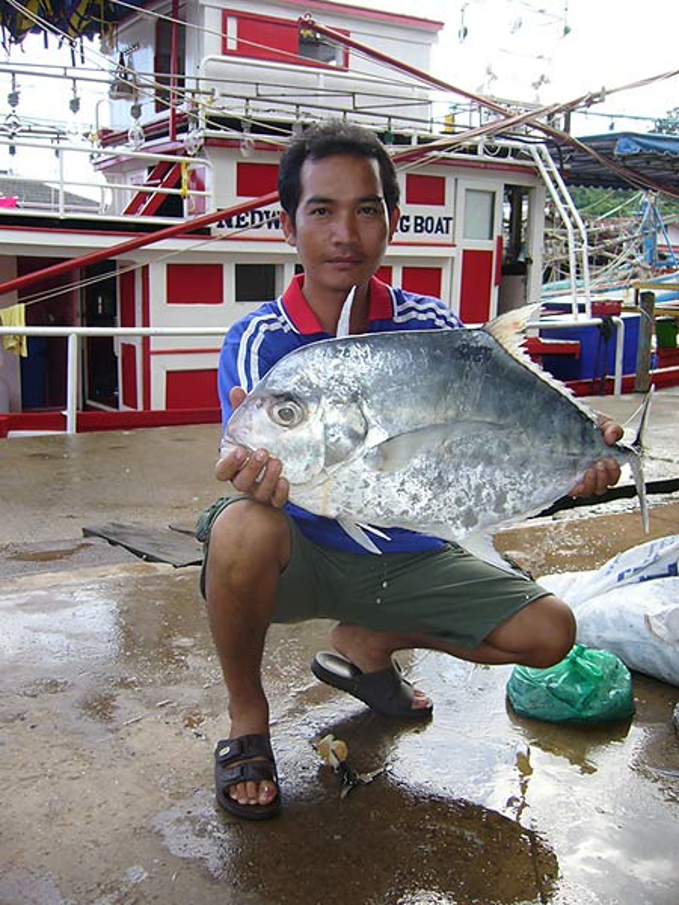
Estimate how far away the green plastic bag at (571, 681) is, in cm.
226.4
